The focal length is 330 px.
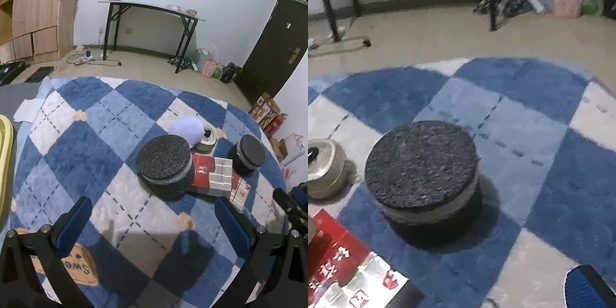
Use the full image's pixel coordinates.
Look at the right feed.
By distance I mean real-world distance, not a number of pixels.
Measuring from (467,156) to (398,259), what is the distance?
0.266 feet

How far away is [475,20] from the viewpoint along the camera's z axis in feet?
5.132

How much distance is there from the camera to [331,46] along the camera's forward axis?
1464 mm

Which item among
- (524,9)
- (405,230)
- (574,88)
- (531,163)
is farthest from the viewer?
(524,9)

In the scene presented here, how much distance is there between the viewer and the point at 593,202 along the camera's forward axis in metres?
0.219

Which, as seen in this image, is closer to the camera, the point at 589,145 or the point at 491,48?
the point at 589,145

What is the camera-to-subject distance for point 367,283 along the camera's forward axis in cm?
17.4

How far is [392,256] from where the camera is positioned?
20.7cm

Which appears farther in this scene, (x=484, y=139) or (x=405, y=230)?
(x=484, y=139)

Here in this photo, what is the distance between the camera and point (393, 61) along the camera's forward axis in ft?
4.285

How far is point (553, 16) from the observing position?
158.4 cm

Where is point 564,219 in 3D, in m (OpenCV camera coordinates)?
(0.070, 0.044, 0.213)

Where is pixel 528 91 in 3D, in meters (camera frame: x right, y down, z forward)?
(0.064, -0.059, 0.304)

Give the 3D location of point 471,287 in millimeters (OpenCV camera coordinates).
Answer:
(7, 81, 189)

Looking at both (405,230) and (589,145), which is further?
(589,145)

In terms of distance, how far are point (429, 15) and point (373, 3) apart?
1.193 feet

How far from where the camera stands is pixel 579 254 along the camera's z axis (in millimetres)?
195

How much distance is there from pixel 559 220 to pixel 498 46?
1255 mm

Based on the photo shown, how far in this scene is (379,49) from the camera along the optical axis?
1393 millimetres

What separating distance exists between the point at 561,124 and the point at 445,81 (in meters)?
0.124

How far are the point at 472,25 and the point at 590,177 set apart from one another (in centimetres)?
143.6

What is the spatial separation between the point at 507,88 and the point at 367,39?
4.404 ft

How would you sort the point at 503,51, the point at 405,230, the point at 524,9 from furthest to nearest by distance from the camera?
1. the point at 524,9
2. the point at 503,51
3. the point at 405,230
